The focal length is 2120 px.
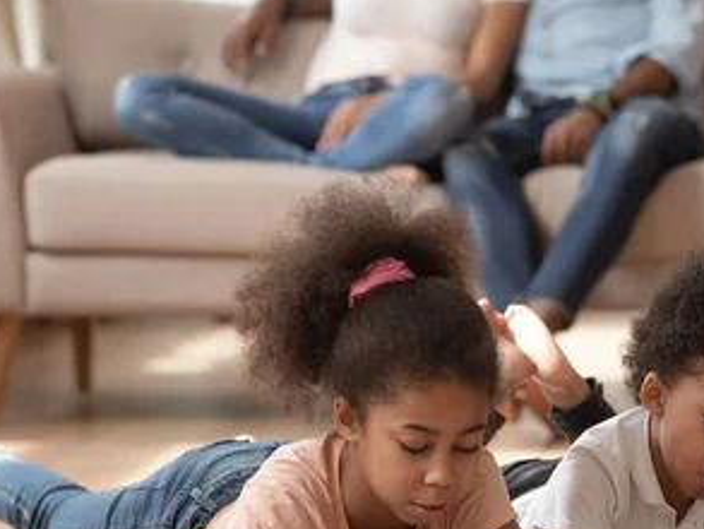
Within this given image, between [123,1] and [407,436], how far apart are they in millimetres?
2720

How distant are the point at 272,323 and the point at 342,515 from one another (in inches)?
7.4

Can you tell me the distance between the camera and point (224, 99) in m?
3.97

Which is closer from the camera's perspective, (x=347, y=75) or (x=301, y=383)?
(x=301, y=383)

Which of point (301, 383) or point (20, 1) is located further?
point (20, 1)

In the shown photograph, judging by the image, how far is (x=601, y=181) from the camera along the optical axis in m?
3.62

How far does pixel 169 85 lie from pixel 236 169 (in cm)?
26

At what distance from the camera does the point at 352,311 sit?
1929 mm

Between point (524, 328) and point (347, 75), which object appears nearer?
point (524, 328)

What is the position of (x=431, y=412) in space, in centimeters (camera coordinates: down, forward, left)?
(13, 183, -7)

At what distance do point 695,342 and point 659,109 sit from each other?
5.77 ft

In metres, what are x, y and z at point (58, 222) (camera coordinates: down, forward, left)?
(-0.07, 3.78, 0.52)

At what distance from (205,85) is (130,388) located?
0.69 m

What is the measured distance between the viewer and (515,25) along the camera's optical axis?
13.4ft

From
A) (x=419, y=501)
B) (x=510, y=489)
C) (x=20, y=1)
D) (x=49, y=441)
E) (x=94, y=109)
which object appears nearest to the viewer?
(x=419, y=501)

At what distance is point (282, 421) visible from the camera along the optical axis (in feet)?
12.1

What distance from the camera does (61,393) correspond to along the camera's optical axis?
13.9 feet

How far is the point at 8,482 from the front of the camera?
8.47 ft

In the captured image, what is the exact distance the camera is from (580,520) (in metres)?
2.07

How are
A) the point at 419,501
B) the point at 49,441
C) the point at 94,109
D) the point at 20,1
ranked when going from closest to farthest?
the point at 419,501 < the point at 49,441 < the point at 94,109 < the point at 20,1

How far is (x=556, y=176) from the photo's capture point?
147 inches

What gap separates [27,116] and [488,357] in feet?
7.36

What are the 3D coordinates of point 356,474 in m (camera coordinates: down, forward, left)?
(0.19, 1.94, 0.00)
